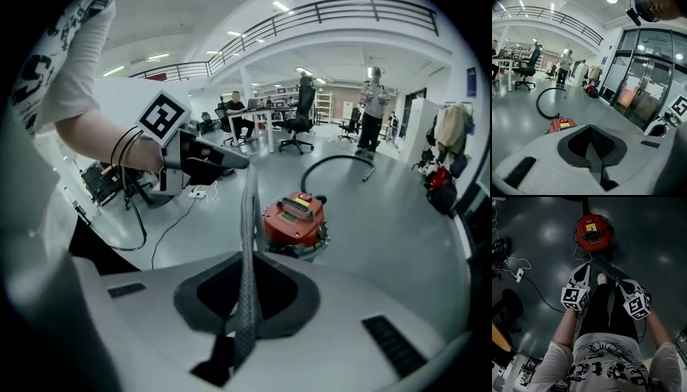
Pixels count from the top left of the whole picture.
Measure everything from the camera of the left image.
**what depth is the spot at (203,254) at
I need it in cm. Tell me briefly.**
Looking through the camera, the spot at (203,254) is about 77.5 centimetres away.

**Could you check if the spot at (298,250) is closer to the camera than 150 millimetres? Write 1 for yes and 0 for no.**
0

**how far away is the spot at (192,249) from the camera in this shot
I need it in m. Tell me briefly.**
In camera coordinates, the spot at (192,249) has a depth of 0.810 metres.

